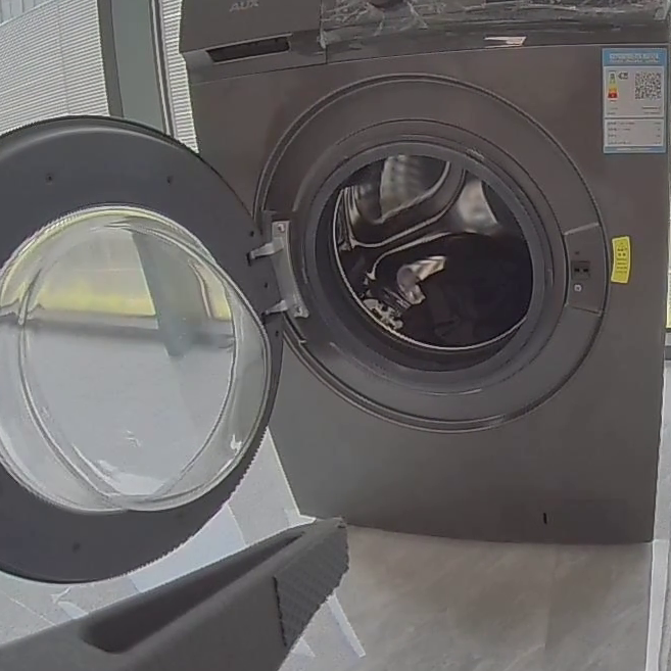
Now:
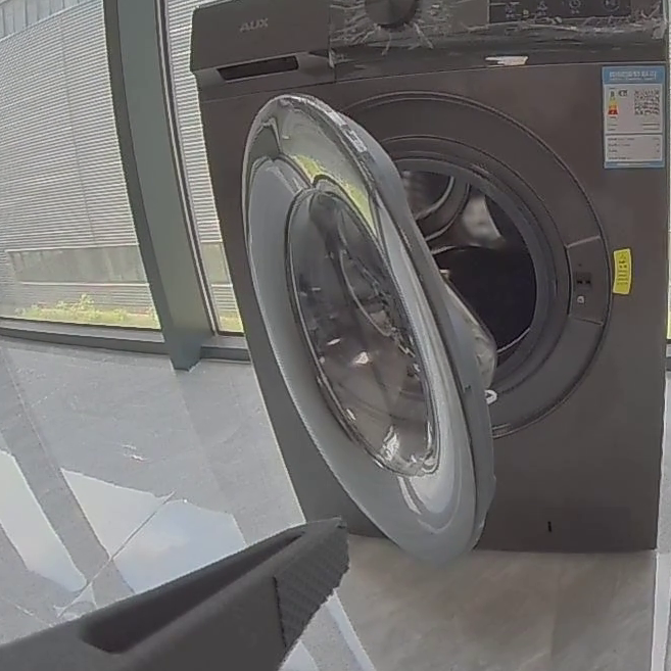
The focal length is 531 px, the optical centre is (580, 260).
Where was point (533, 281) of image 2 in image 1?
[529, 268]
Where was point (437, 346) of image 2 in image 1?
moved
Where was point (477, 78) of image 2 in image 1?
[473, 59]
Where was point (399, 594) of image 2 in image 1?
[393, 586]
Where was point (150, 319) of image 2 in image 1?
[145, 305]
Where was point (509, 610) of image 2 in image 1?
[503, 602]
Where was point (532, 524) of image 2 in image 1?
[527, 515]
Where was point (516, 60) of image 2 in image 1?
[513, 41]
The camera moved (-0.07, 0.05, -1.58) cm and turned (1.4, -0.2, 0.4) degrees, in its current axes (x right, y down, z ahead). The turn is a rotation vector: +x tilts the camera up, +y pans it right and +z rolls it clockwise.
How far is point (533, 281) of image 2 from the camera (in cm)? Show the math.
Match in image 1: (529, 268)
Lens distortion: small
Corrected for the turn = (529, 268) rotated by (-1.4, 0.2, -0.4) degrees = (531, 281)
Shift in x = 531 - 533 = -2 px, too small to triangulate
Estimated depth ~ 64.0 cm
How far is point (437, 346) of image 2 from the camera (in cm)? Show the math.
Match in image 1: it moved, so can't triangulate
Estimated depth ~ 32.3 cm
